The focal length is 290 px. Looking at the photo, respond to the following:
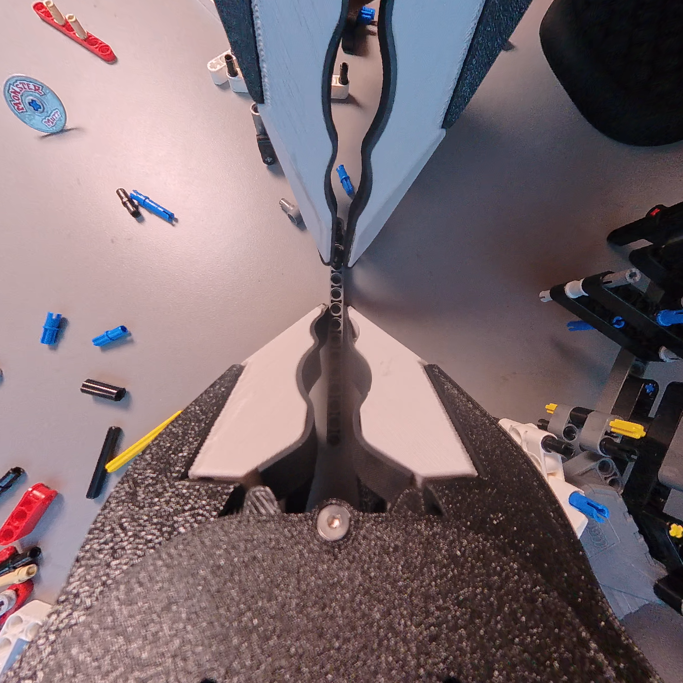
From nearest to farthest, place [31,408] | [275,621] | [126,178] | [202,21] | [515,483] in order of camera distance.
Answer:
[275,621]
[515,483]
[31,408]
[126,178]
[202,21]

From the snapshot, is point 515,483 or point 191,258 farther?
point 191,258

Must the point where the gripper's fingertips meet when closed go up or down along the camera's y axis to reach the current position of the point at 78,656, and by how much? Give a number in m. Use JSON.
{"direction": "down", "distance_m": 0.057}

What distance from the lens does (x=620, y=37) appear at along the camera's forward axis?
0.173m

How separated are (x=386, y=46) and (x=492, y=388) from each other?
0.147m

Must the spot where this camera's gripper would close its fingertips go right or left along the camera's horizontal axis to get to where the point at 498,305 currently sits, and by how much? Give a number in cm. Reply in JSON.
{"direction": "right", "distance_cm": 8.8}

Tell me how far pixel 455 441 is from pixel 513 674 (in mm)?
39

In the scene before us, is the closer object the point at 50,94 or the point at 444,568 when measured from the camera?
the point at 444,568

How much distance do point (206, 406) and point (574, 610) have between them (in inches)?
3.39

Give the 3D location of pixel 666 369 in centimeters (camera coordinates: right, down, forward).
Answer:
(18.1, 1.6, 15.9)

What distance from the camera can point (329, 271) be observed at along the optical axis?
158 mm

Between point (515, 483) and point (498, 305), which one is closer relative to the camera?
point (515, 483)

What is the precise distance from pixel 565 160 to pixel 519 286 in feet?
0.302

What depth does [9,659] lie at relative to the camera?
113 mm

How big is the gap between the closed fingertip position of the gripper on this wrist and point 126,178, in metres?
0.142

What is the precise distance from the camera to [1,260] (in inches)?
5.79

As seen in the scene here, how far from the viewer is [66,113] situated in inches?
6.45

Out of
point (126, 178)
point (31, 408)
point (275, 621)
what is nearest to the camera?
point (275, 621)

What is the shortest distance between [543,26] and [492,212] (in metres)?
0.143

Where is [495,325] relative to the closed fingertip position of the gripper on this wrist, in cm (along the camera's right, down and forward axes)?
(8.5, 0.6, 0.6)

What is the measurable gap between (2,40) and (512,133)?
1.022 feet

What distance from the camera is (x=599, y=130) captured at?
18.4 centimetres

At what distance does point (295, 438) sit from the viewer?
0.072 m

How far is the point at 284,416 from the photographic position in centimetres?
7.8

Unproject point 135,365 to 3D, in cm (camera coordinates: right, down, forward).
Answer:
(-10.3, 1.2, 14.3)

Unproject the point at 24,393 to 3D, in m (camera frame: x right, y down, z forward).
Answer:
(-0.152, 0.025, 0.137)

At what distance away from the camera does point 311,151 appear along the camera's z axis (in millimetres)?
100
